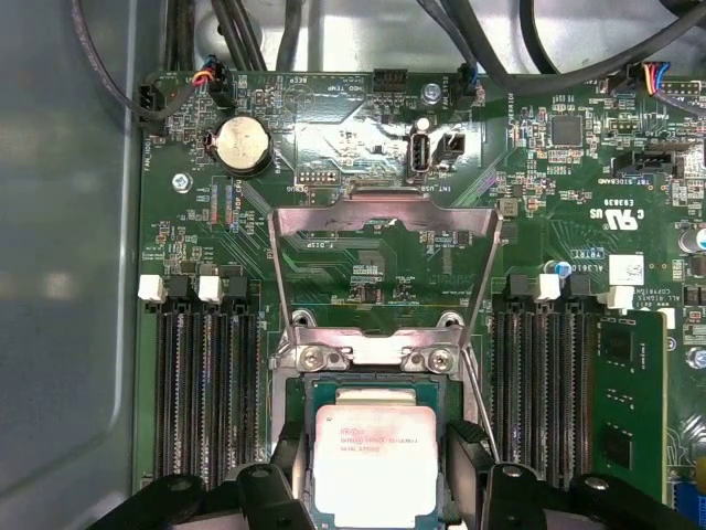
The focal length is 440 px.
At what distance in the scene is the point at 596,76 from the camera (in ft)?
0.523

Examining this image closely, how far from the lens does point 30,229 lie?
0.374 feet

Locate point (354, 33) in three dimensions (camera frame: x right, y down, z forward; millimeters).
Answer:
(2, -99, 183)

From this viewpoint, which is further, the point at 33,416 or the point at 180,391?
the point at 180,391

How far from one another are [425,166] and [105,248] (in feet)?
0.375

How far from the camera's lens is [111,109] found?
0.494 ft

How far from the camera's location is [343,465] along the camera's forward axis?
0.505 ft

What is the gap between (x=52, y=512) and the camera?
0.408 ft

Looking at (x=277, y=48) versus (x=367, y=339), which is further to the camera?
(x=277, y=48)

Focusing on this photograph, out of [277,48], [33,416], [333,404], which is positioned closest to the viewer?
[33,416]

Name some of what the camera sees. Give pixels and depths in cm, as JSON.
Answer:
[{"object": "coin battery", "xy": [241, 145], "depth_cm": 16.1}, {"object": "cpu cover", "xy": [387, 212], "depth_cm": 16.5}]

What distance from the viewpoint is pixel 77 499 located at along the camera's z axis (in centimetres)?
13.6

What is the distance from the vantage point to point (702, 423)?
0.161 meters

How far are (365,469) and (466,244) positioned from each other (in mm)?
89

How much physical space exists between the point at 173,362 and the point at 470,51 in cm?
14.8

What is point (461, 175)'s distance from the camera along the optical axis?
166 millimetres

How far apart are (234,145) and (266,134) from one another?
1.2 centimetres

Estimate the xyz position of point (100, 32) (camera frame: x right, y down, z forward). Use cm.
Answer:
(-8.3, -7.9, 14.4)
